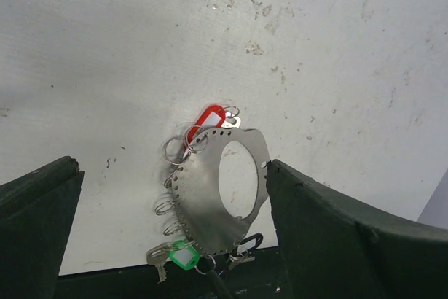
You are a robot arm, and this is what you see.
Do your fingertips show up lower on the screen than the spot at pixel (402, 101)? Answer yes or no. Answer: Yes.
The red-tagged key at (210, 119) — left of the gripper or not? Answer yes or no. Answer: No
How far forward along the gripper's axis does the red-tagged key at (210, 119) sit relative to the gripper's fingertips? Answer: The red-tagged key at (210, 119): 9.8 cm.
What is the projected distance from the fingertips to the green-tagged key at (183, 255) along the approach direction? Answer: 2.3 cm from the fingertips.
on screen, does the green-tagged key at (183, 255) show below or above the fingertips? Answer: The green-tagged key at (183, 255) appears below the fingertips in the shot.
